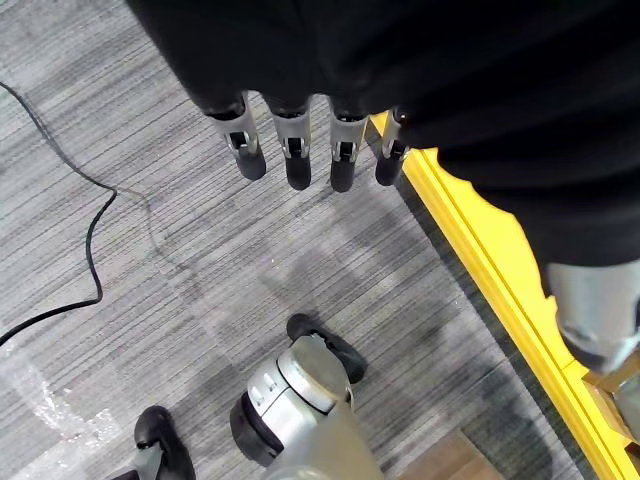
Tell me how far it is between the point at (202, 404) and the point at (343, 339). (in cm) Roughly is fine. Just the number. 30
How far from the point at (463, 413) is the point at (225, 366)? (in cm) Roughly is fine. Just the number. 49
Range to the point at (463, 413)? (in cm) Roughly is fine. Just the number. 64
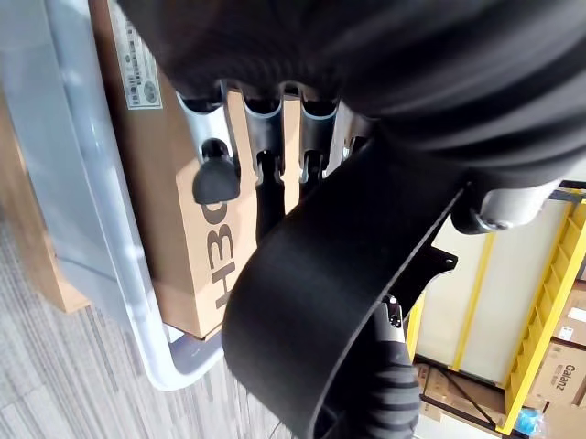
Tell me how far it is between the point at (357, 285) and the point at (168, 368). (in cm) Roughly is fine. Just the number. 37
How far from the point at (376, 110) is the point at (258, 38)? (in cm) Roughly is fine. Just the number. 3
Range to the point at (357, 285)? (in cm) Roughly is fine. Just the number. 9
